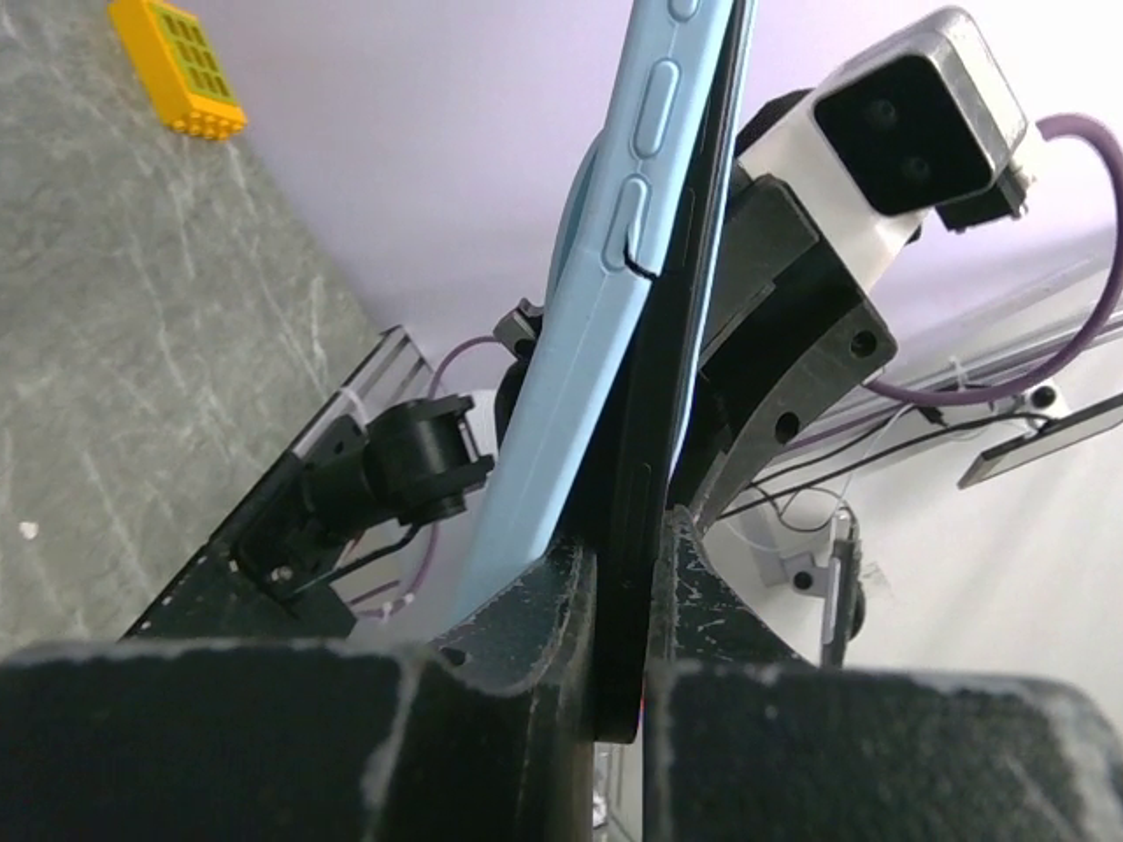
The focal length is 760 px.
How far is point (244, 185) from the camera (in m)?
0.663
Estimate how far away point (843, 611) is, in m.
0.707
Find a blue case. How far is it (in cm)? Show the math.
Pixel: (629, 183)
Endpoints: (548, 297), (635, 323)
Apparent size = sqrt((635 - 548)^2 + (323 - 297)^2) = 91 px
Real size ≈ 1.3 cm
Depth = focal length * real size / apparent size = 760 * 1.3 / 91 = 10.9 cm
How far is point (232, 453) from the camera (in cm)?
53.3
